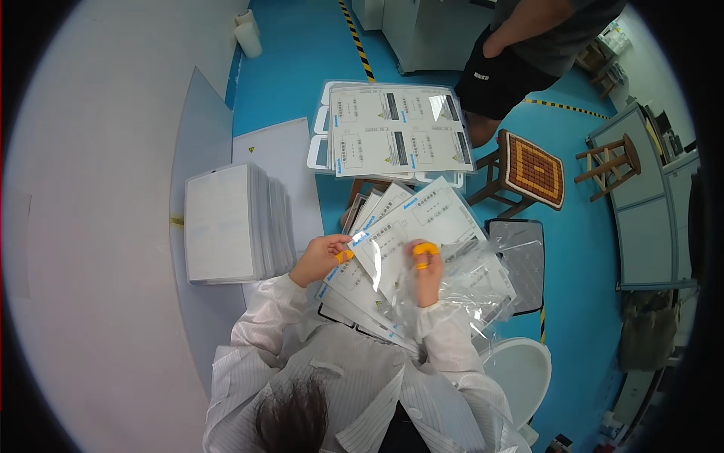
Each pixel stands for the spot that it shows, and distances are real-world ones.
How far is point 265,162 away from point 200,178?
534mm

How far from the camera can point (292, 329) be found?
47.4 centimetres

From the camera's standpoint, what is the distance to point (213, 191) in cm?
71.7

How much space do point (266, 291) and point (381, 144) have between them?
1.423 feet

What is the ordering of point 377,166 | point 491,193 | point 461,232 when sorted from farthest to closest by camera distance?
point 491,193 → point 377,166 → point 461,232

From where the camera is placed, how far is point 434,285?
0.400 m

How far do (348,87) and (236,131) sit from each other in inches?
42.94

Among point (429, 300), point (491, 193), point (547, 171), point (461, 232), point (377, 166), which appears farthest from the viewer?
point (491, 193)

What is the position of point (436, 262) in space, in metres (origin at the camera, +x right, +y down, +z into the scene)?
(0.152, 0.068, 0.411)

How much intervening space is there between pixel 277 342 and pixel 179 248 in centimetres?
61.5

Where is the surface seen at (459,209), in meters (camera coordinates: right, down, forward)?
(0.242, -0.039, 0.500)

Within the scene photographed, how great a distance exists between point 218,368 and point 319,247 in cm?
29.1

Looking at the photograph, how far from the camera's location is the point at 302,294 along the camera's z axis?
40.0 centimetres

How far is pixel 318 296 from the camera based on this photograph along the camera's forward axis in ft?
1.666

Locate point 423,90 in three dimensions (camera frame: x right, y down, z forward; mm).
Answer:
(207, -409, 593)

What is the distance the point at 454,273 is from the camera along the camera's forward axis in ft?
1.543

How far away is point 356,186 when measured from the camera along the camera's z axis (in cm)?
80.8

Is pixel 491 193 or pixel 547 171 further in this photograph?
pixel 491 193

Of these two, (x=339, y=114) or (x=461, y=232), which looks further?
(x=339, y=114)

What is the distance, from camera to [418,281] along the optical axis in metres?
0.405

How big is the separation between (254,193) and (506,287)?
81.1cm

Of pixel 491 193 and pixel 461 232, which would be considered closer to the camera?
pixel 461 232

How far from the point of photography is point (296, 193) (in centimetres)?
120.0
